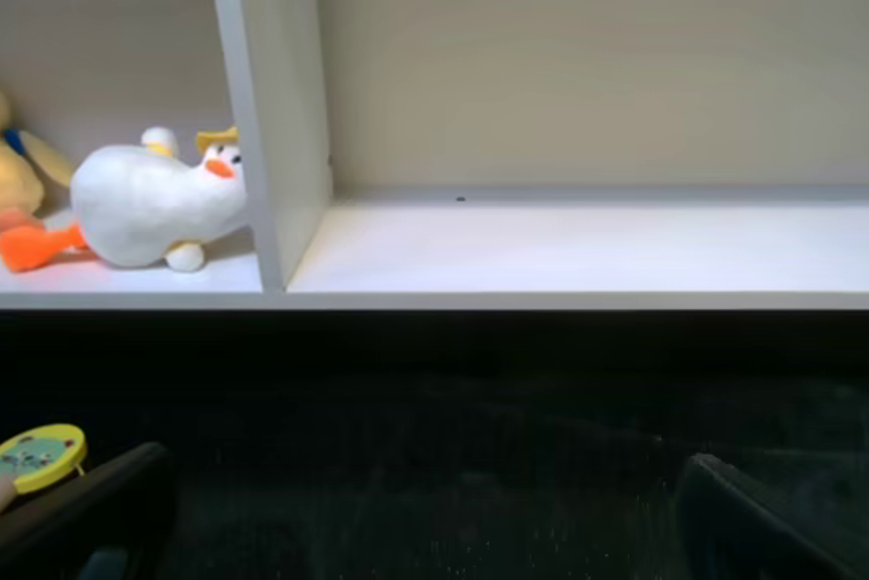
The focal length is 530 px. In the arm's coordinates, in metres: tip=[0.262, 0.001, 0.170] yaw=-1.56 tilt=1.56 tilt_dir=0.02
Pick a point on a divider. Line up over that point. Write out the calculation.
Divider: pixel (279, 145)
Going straight down, the gripper lands: below the image
Gap right in the image: about -0.092 m
Gap up in the image: about 0.237 m
Image right, in the arm's axes = (cos(yaw), sin(yaw)) = (cos(-1.56), sin(-1.56)) = (0.011, -1.000)
Image up, in the arm's axes = (-sin(yaw), cos(yaw)) = (1.000, 0.011)
Move = gap right * image right + gap up * image up = -0.092 * (0.011, -1.000) + 0.237 * (1.000, 0.011) = (0.236, 0.095) m
Target = tip + move = (0.262, 0.001) + (0.236, 0.095) = (0.498, 0.096) m
Length of the move = sqrt(0.236^2 + 0.095^2) = 0.254 m
Lined up before moving (within 0.02 m)? 0.254 >= 0.02, so no
